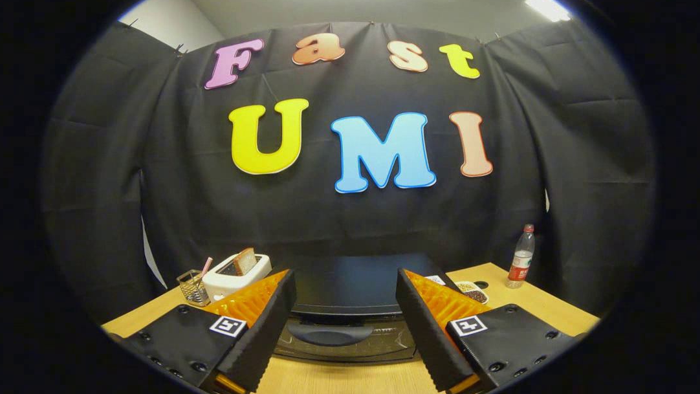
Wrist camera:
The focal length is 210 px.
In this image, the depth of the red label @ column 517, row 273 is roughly 41 cm.
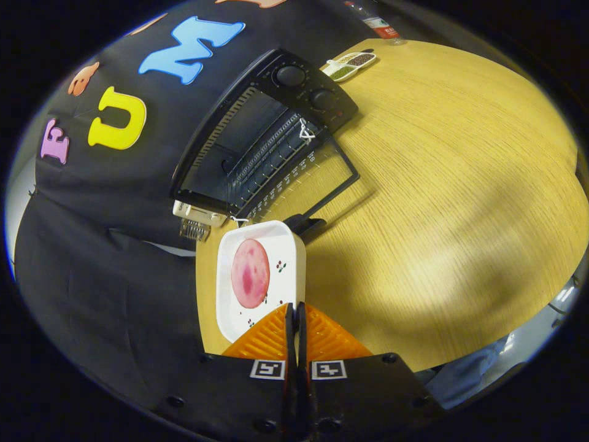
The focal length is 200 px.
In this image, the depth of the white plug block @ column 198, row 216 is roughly 50 cm.
